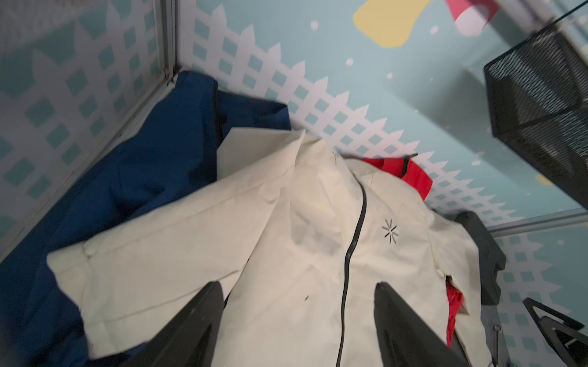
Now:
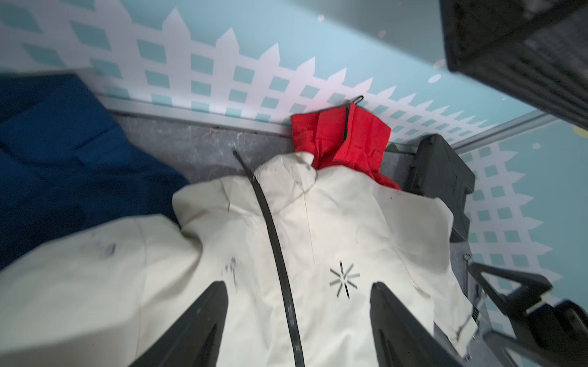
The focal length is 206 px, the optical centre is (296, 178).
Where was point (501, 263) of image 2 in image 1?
[533, 348]
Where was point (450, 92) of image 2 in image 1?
[487, 176]
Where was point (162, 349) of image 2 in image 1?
on the gripper
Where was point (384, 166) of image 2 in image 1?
hidden
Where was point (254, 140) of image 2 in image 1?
hidden
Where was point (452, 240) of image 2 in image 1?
[484, 301]
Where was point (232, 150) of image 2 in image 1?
hidden
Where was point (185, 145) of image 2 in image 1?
hidden
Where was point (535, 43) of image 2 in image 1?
[523, 132]
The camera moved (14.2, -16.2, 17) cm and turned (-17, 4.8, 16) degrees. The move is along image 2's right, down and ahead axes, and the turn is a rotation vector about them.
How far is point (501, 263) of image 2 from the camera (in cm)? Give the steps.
Match in image 1: (533, 348)
Lens distortion: small, but non-square pixels can throw off triangulation
Depth by eye ≈ 59.0 cm
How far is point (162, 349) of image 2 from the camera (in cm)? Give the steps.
Match in image 1: it moves with the camera, so can't triangulate
Depth by eye ≈ 6.1 cm
